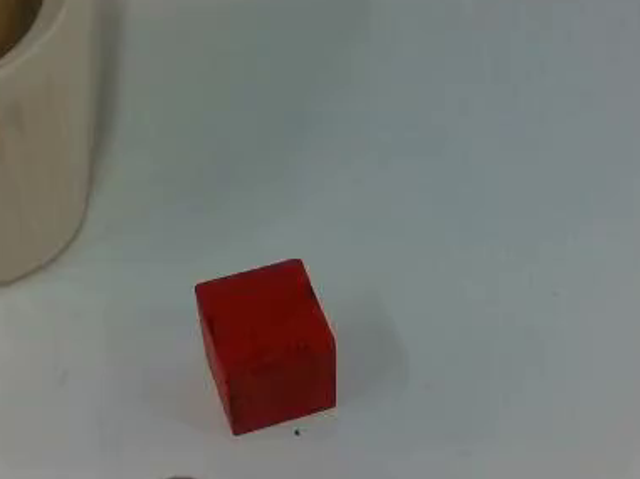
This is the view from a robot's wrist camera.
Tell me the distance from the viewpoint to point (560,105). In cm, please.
58.1 cm
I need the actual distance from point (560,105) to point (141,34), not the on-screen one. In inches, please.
9.9 in
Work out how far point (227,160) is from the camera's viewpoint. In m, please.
0.556 m
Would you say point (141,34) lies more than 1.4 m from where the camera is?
No
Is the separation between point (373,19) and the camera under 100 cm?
Yes
